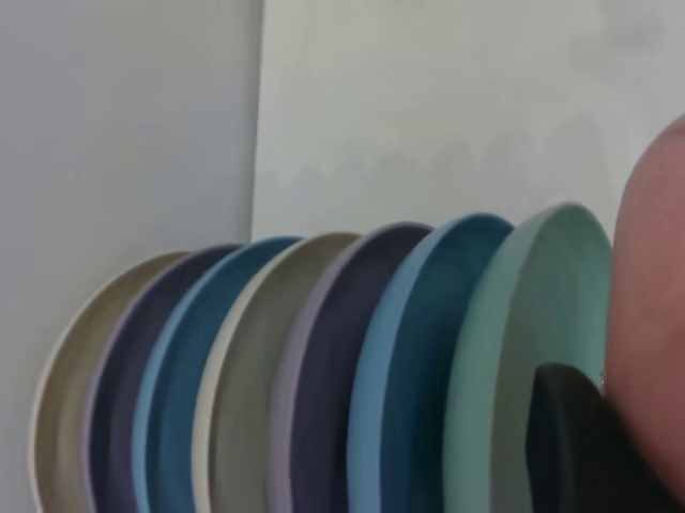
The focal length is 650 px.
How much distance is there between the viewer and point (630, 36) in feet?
1.289

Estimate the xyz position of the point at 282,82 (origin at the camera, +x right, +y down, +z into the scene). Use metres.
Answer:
(-0.054, -0.146, 0.528)

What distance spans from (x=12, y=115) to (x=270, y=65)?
22.7 centimetres

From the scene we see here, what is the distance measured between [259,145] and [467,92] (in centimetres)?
17.6

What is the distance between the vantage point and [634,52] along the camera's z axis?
39.1 centimetres

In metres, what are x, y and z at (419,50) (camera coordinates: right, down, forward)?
(0.049, -0.152, 0.468)

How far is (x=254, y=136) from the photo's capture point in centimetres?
52.8

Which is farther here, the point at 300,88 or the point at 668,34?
the point at 300,88

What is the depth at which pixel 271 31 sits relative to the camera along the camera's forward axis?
54.1 cm

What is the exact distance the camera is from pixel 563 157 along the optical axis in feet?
1.327

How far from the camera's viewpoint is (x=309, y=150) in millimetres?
506

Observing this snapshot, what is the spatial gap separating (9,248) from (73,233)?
0.042m

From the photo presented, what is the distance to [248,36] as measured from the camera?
51.4cm

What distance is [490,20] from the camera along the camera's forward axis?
1.450ft

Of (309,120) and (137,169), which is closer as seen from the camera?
(137,169)

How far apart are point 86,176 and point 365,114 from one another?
19.9 cm

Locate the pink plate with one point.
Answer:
[655, 300]

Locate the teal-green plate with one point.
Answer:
(535, 322)

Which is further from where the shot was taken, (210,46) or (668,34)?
(210,46)
